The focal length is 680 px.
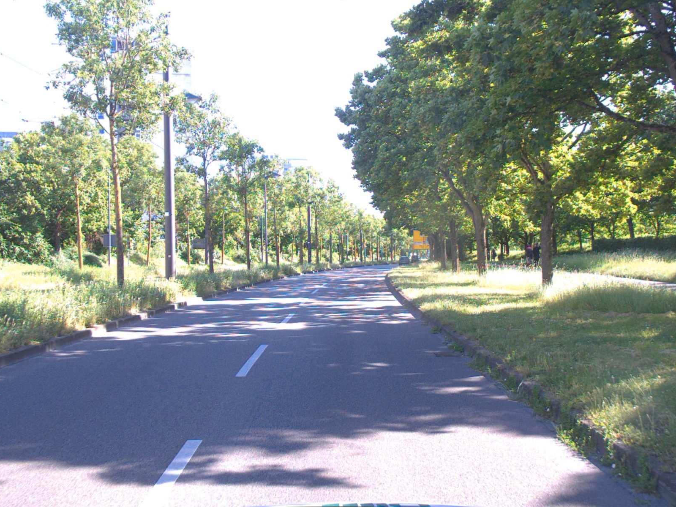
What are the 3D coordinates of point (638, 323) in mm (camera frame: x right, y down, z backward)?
(5142, 1142, -11669)

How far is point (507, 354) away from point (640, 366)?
1.87 metres

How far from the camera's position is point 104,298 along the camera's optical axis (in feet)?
48.2

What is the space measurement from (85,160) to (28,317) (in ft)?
94.1

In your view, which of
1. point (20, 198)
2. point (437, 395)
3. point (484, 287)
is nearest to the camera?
point (437, 395)

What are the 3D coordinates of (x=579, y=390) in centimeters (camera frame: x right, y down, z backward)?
(236, 128, -668)

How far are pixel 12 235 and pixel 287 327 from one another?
51735 mm

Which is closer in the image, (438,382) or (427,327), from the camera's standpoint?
(438,382)

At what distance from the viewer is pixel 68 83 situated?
16500 millimetres

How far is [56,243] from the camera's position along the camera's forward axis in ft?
224

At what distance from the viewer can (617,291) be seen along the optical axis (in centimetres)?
1533

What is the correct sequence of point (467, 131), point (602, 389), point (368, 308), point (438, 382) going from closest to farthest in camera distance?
point (602, 389) < point (438, 382) < point (467, 131) < point (368, 308)

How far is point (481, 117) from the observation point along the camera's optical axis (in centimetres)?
1188

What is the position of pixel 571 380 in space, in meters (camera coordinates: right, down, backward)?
(2.46, 1.27, -7.19)

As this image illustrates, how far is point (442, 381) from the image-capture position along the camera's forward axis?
8348 millimetres

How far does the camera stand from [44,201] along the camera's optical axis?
60214 mm

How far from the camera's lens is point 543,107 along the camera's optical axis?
1138cm

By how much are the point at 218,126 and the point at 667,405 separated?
23807mm

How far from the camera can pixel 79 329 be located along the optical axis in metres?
12.3

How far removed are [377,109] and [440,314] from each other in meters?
16.1

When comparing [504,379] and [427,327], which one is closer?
[504,379]

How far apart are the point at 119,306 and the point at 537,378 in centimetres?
1018

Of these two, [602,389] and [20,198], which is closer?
[602,389]
